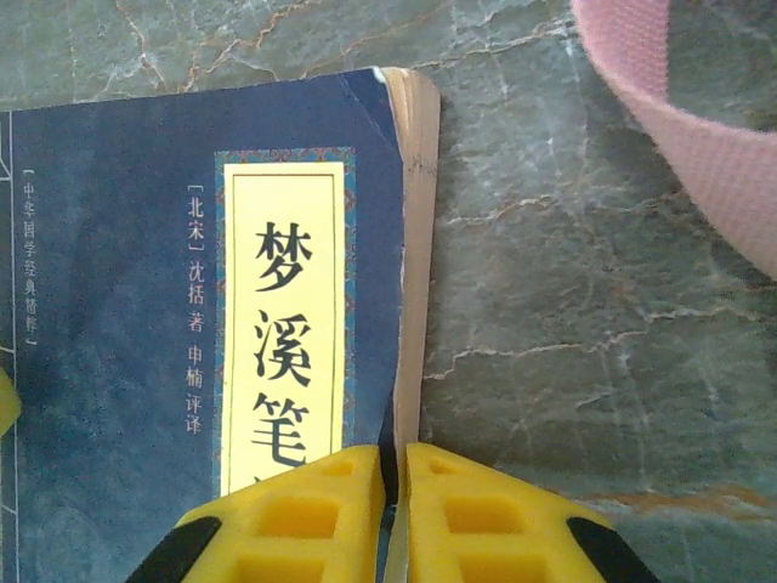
Prompt: The dark navy book at (200,254) sideways from the fingers: how far? Report lengths in mm. Count right as positive.
Response: -43

Prompt: Need the vertical delta between the gripper's pointing axis and the dark navy book at (200,254) in end-effector coordinates. Report lengths in mm. Positive means up.
Response: 33

Prompt: fingertips to the yellow label at (284,213), forward component along the gripper's pointing direction only? Report lengths in mm.
Response: 24

Prompt: Left or right: where is the pink strap at (633,29) relative to the jaws?
Response: right

Prompt: the depth at the dark navy book at (200,254)? Report lengths in mm.
Response: 105

Prompt: how far do I still have to push forward to be even with the pink strap at (633,29)
Report lengths in mm.
Response: 13

Prompt: left or right of the gripper, the yellow label at (284,213)?
Response: left

